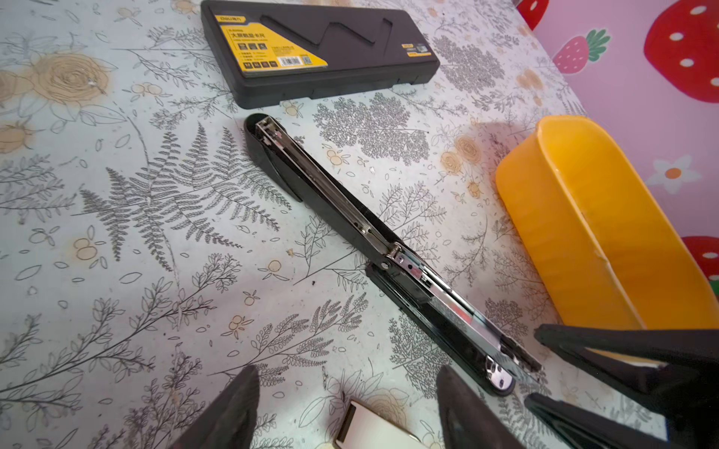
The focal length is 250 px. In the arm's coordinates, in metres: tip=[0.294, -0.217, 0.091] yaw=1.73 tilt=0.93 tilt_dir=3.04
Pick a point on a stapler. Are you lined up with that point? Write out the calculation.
Stapler: pixel (327, 190)
Where the gripper would land if lowered vertically: (304, 370)
Error right in the picture: about 0.003 m
Error up in the picture: about 0.113 m
Picture right, in the arm's axes = (cos(yaw), sin(yaw)) = (cos(1.73), sin(1.73)) = (-0.159, 0.987)
Picture up, in the arm's axes = (-sin(yaw), cos(yaw)) = (-0.987, -0.159)
Move = error right * picture right + error up * picture up = 0.003 * (-0.159, 0.987) + 0.113 * (-0.987, -0.159) = (-0.112, -0.015) m
Target = tip + move = (0.294, -0.217) + (-0.112, -0.015) = (0.182, -0.232) m
Distance to move = sqrt((-0.112)^2 + (-0.015)^2) = 0.113 m
Lined up (within 0.02 m)? 0.113 >= 0.02, so no
